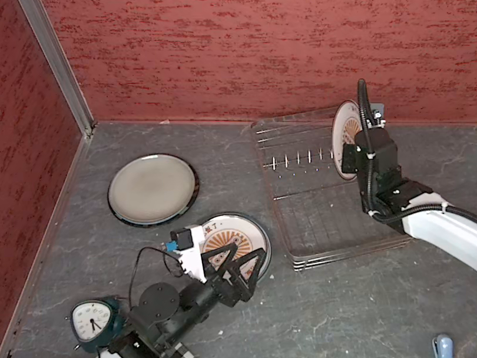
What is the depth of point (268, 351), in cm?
83.9
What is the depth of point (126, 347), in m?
0.630
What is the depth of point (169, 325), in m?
0.610
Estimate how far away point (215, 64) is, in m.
1.119
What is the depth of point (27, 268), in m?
0.995
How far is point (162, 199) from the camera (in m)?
1.042
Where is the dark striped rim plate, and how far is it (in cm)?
(149, 190), 105.5 cm
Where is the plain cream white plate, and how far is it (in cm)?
(150, 189), 105.7 cm
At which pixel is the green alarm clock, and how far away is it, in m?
(97, 322), 0.832 m
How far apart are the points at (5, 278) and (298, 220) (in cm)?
65.4
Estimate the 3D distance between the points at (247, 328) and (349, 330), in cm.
20.8
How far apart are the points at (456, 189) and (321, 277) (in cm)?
44.5
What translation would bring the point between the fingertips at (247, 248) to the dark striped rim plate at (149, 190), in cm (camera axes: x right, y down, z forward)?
-26.0, -8.7, 28.8
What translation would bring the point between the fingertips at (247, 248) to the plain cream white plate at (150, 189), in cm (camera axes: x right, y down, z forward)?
-25.8, -8.8, 28.9
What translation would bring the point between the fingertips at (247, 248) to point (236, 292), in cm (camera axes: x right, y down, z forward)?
-1.4, 5.9, -7.2
